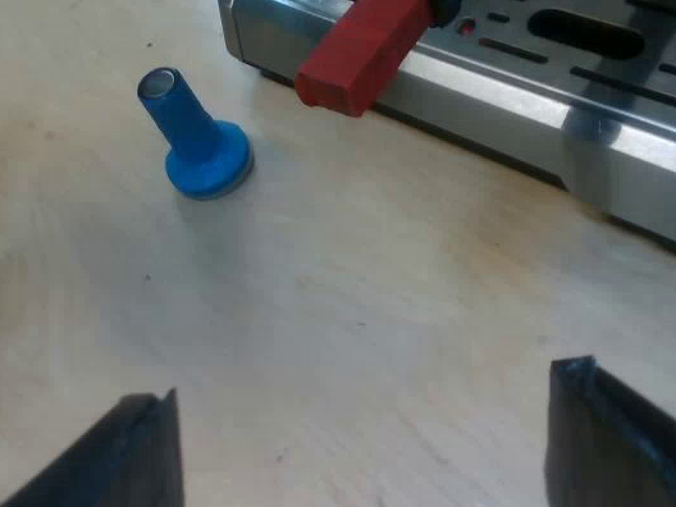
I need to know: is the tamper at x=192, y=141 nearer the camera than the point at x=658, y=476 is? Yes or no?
no
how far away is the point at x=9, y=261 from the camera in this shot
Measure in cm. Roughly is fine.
About 47 cm.
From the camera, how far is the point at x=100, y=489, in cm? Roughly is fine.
Maybe 8 cm.
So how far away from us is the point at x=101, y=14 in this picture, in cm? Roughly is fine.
58 cm.
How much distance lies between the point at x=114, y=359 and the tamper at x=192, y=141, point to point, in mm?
Close to 123 mm.
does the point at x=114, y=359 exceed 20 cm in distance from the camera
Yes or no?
yes
